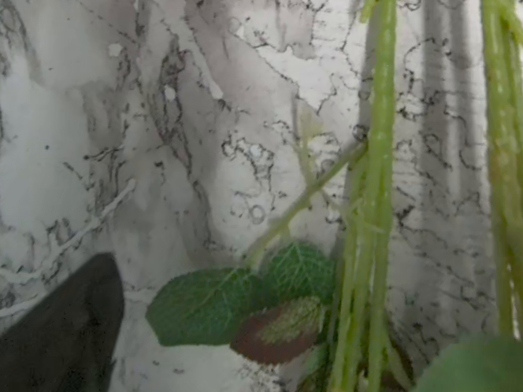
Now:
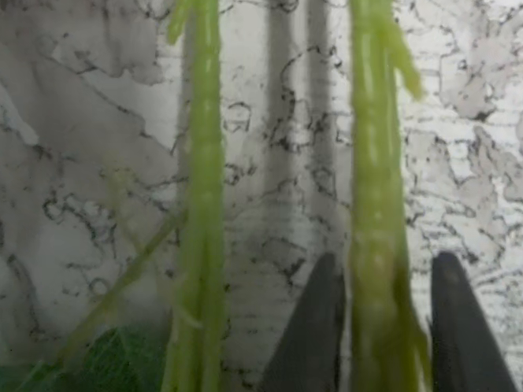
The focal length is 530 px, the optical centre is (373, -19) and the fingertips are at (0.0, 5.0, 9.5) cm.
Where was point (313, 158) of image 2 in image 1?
[424, 125]
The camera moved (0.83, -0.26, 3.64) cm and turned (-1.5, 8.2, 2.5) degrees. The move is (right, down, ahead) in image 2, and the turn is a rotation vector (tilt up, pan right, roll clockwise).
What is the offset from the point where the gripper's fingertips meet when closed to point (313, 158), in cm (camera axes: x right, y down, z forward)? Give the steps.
Match in image 1: (424, 125)
Lens distortion: small
With the camera's turn undone = (424, 125) rotated by (1.5, -8.2, -2.5) degrees = (354, 109)
Shift in y = 109 - 158 = -49 px
Pixels from centre = 109 - (-19) = 128 px
Depth = (focal length · move down - pixels from centre · move ahead) / shift = (530 · (-0.26) - 128 · 3.64) / (-49) = (-137.8 - 465.92) / (-49) = -603.72 / (-49) = 12.3 cm
Right of the camera ≈ -1.4 cm
Down from the camera ≈ 3.9 cm
Offset = (right, down, depth) - fingertips = (-1.4, 3.9, 12.3) - (0.0, 5.0, 9.5) = (-1.4, -1.1, 2.8) cm
If I closed now, would that point be between the fingertips? no
